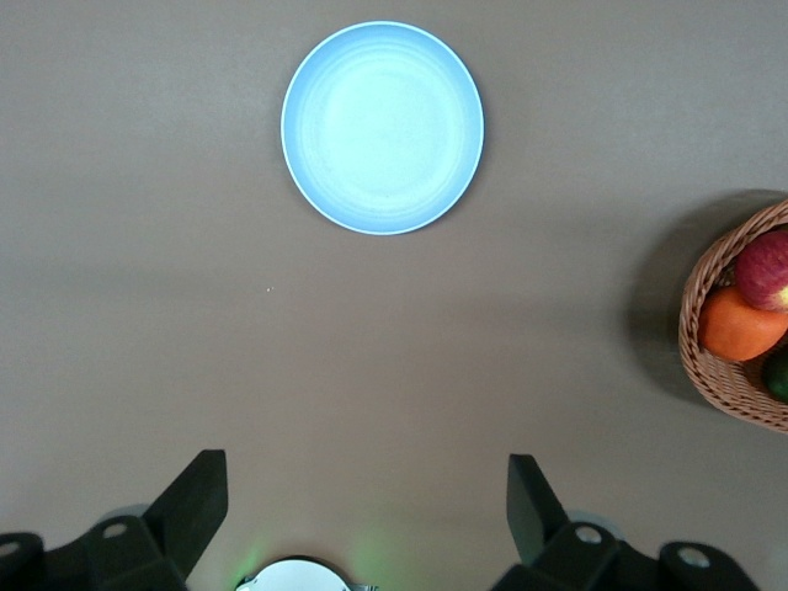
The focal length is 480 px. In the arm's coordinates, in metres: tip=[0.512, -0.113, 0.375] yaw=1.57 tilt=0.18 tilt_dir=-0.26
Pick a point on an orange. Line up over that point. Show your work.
Orange: pixel (736, 331)
Going straight down, the gripper lands at: (404, 267)
Error right in the picture ≈ 0.321 m
Error up in the picture ≈ -0.050 m
Picture right, in the arm's axes = (cos(yaw), sin(yaw)) = (cos(1.57), sin(1.57)) = (0.001, 1.000)
Picture up, in the arm's axes = (-sin(yaw), cos(yaw)) = (-1.000, 0.001)
Move = error right · picture right + error up · picture up = 0.321 · (0.001, 1.000) + (-0.050) · (-1.000, 0.001) = (0.050, 0.321) m
Goal = tip + move = (0.512, -0.113) + (0.050, 0.321) = (0.562, 0.208) m
Distance to move = √(0.050² + 0.321²) = 0.325 m
Lined up before moving (within 0.02 m)? 0.325 ≥ 0.02, so no
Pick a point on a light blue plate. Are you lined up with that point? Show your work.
Light blue plate: pixel (384, 117)
Going straight down, the gripper lands at: (404, 267)
Error right in the picture ≈ -0.018 m
Error up in the picture ≈ 0.156 m
Picture right, in the arm's axes = (cos(yaw), sin(yaw)) = (cos(1.57), sin(1.57)) = (0.001, 1.000)
Picture up, in the arm's axes = (-sin(yaw), cos(yaw)) = (-1.000, 0.001)
Move = error right · picture right + error up · picture up = -0.018 · (0.001, 1.000) + 0.156 · (-1.000, 0.001) = (-0.156, -0.018) m
Goal = tip + move = (0.512, -0.113) + (-0.156, -0.018) = (0.356, -0.131) m
Distance to move = √((-0.156)² + (-0.018)²) = 0.157 m
Lined up (within 0.02 m)? 0.157 ≥ 0.02, so no
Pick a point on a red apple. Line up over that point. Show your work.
Red apple: pixel (761, 264)
Going straight down, the gripper lands at: (404, 267)
Error right in the picture ≈ 0.317 m
Error up in the picture ≈ 0.020 m
Picture right, in the arm's axes = (cos(yaw), sin(yaw)) = (cos(1.57), sin(1.57)) = (0.001, 1.000)
Picture up, in the arm's axes = (-sin(yaw), cos(yaw)) = (-1.000, 0.001)
Move = error right · picture right + error up · picture up = 0.317 · (0.001, 1.000) + 0.020 · (-1.000, 0.001) = (-0.020, 0.317) m
Goal = tip + move = (0.512, -0.113) + (-0.020, 0.317) = (0.492, 0.204) m
Distance to move = √((-0.020)² + 0.317²) = 0.318 m
Lined up before moving (within 0.02 m)? 0.318 ≥ 0.02, so no
